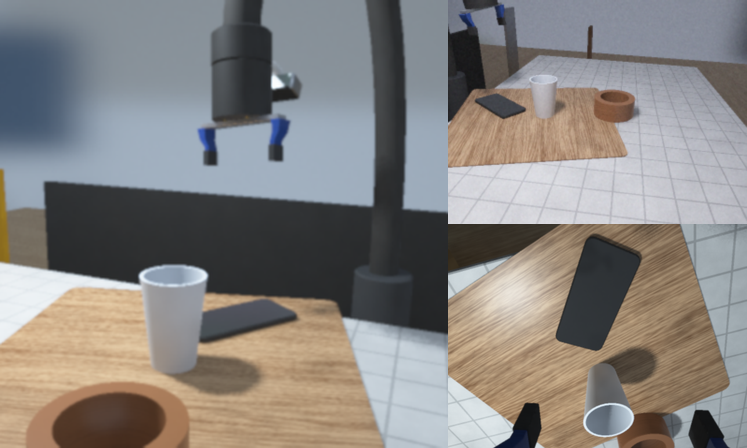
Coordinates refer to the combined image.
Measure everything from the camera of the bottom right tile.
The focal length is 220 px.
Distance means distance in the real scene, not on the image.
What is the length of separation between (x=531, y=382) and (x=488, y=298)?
0.15 metres

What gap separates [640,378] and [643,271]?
0.19 metres

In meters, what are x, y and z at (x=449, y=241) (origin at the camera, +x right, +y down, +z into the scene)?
(-0.678, -0.434, 1.027)

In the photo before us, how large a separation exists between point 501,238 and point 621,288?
0.97m

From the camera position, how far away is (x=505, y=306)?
296mm

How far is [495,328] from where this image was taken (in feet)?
1.02

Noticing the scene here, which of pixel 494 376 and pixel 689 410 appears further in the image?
pixel 689 410

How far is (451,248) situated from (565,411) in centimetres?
104.7

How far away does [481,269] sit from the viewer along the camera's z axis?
273 millimetres

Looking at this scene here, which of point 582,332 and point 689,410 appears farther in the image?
point 689,410

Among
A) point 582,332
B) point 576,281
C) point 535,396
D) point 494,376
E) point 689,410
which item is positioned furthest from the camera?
point 689,410

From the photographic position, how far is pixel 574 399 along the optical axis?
15.54 inches

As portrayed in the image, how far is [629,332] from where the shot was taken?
1.090 ft

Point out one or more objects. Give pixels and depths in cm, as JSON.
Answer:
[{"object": "cup", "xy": [603, 395], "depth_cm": 28.4}, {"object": "phone", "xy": [596, 294], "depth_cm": 28.8}]

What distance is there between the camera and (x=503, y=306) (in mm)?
295

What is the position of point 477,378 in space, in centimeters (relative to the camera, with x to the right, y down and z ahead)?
(-19.3, 6.8, 35.2)

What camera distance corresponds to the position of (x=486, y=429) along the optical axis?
41.9cm

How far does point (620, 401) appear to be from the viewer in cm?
27.7
